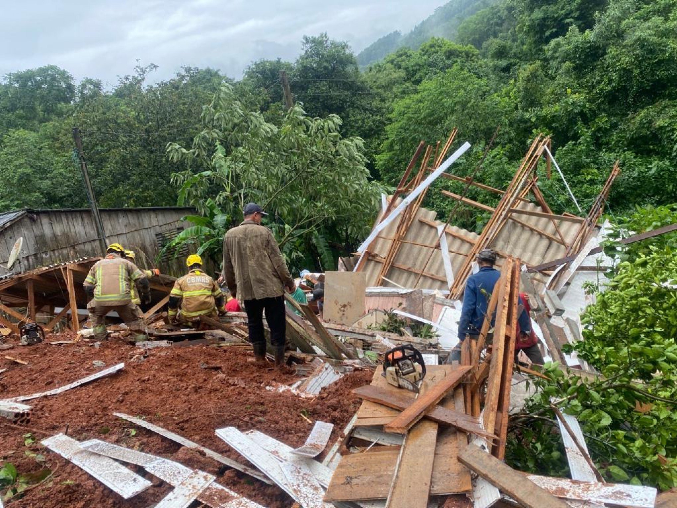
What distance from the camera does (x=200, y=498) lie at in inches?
97.5

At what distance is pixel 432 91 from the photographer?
1658cm

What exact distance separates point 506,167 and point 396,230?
546 centimetres

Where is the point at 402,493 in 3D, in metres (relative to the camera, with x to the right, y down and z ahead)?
(0.29, 1.09, 2.15)

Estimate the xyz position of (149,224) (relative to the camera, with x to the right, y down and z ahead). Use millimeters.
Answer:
(-6147, -964, 15273)

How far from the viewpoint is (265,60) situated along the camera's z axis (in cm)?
2883

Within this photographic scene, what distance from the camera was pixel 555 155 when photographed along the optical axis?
14.4 metres

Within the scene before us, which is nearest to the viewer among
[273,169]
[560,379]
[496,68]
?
[560,379]

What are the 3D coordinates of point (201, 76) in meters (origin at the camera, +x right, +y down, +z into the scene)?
(-8.27, -10.77, 28.50)

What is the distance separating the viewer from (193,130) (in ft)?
60.0

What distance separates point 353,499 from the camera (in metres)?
2.24

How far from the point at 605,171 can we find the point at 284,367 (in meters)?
11.9

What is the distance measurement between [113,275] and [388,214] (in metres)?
5.41

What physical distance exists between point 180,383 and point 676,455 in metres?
3.59

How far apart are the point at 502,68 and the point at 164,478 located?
2677 cm

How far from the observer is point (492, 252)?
4484 millimetres

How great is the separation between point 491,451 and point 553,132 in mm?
15971

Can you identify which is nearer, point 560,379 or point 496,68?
point 560,379

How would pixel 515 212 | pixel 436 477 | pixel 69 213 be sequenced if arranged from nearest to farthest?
1. pixel 436 477
2. pixel 515 212
3. pixel 69 213

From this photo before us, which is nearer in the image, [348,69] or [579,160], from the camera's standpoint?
[579,160]

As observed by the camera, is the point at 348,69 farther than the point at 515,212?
Yes

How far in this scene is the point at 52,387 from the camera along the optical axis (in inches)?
166

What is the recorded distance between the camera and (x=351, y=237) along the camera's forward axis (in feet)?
45.7
